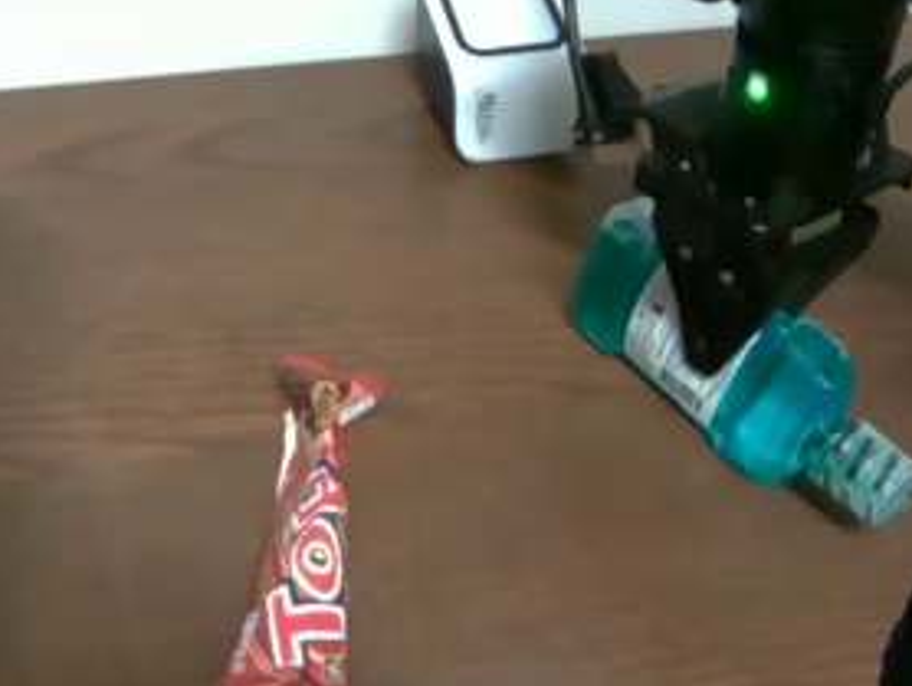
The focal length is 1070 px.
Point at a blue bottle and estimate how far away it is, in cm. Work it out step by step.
Position in the image: (769, 405)
Opposite edges: (592, 250), (910, 504)
Size in the image = sqrt((910 - 592)**2 + (504 - 250)**2) = 407 px
Actual size ~ 17.4 cm
Depth = focal length * actual size / size in the image = 1070 * 17.4 / 407 = 45.7 cm
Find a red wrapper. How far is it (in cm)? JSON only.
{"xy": [296, 628], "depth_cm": 38.1}
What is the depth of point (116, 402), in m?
0.50
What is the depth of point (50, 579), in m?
0.42
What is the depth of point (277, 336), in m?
0.54
